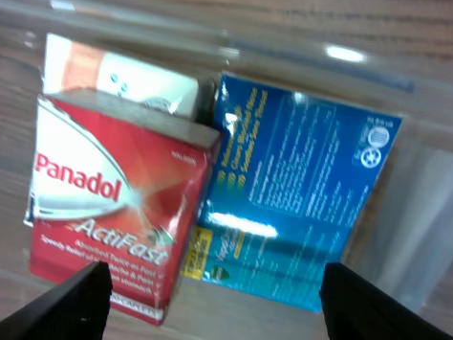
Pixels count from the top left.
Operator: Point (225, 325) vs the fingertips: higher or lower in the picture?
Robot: lower
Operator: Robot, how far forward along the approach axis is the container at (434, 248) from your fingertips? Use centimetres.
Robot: ~7.3 centimetres
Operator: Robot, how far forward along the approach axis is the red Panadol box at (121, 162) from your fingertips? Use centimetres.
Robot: ~3.5 centimetres
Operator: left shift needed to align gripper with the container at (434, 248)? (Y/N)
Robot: N
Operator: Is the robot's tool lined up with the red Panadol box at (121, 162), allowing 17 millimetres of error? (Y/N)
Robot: N
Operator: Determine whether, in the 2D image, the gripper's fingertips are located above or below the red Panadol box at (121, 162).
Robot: below
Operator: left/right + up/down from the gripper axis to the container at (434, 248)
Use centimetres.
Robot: right 13.0 centimetres / down 4.7 centimetres
